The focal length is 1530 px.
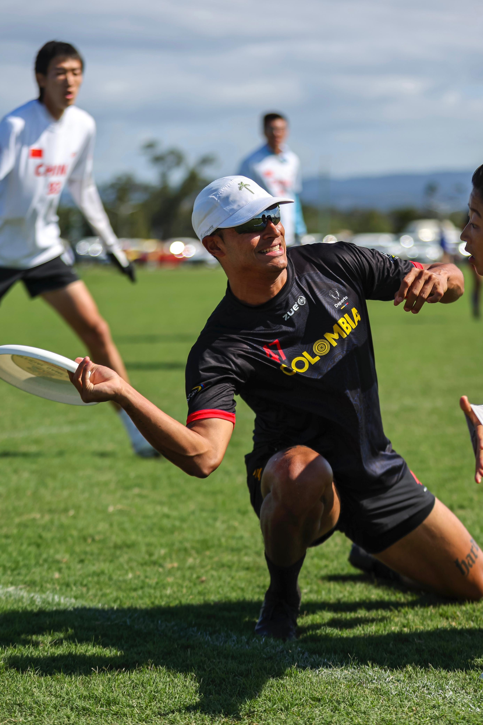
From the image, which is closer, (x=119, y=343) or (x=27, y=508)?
(x=27, y=508)

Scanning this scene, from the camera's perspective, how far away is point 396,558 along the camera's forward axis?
21.7ft

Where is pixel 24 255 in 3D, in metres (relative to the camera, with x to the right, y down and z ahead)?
(-1.60, -0.79, 11.30)

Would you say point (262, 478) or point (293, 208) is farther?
point (293, 208)

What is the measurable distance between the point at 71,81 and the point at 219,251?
4733 mm

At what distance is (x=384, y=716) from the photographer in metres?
4.82

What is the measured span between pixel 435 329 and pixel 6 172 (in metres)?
21.3

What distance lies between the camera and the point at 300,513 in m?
5.83

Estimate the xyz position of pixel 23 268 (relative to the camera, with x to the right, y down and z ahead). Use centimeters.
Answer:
(-161, -69, 1133)

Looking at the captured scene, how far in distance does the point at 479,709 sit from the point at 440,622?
154cm

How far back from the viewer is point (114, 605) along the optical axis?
6891mm

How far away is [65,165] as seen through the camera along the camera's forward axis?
1137 centimetres

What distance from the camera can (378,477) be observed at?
6391mm

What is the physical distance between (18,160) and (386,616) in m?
5.37

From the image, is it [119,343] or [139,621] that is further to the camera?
[119,343]

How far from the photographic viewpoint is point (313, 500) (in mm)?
5816

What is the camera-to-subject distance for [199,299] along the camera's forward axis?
50062mm

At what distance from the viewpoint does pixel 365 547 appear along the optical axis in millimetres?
6652

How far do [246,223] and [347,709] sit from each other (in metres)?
1.93

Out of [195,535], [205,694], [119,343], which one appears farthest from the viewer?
[119,343]

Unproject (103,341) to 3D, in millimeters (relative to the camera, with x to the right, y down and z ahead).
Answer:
(-1027, -157, 11398)

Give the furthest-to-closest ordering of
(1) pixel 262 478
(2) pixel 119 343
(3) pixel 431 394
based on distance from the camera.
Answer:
(2) pixel 119 343, (3) pixel 431 394, (1) pixel 262 478

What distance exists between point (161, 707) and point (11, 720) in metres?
0.49
